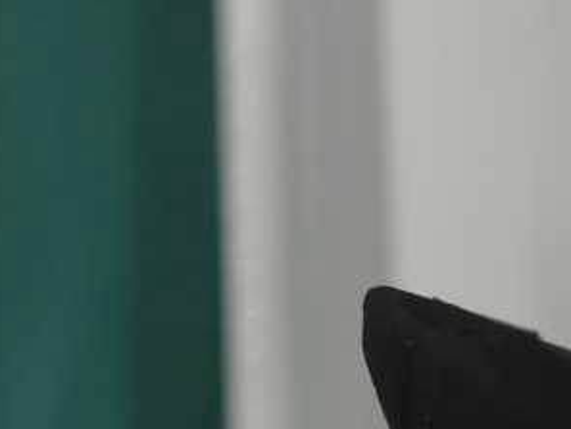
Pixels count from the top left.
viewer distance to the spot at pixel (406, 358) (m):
0.139
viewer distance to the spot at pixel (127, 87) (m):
0.247
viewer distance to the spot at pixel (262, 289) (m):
0.244
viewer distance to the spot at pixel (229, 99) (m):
0.252
